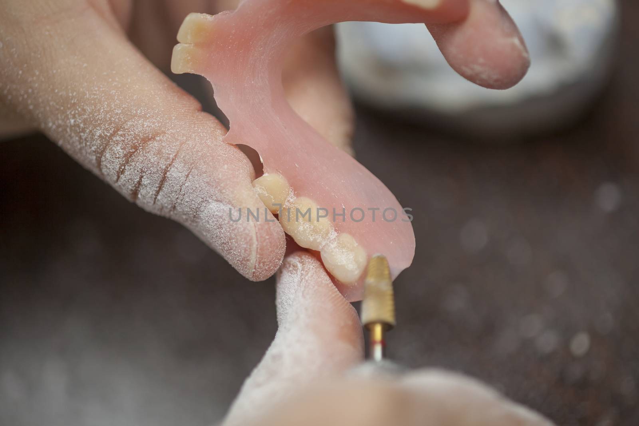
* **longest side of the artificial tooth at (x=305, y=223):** 11 mm
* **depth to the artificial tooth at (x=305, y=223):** 171 mm
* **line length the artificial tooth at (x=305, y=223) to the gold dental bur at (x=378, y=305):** 30 mm
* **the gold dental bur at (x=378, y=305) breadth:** 6 mm
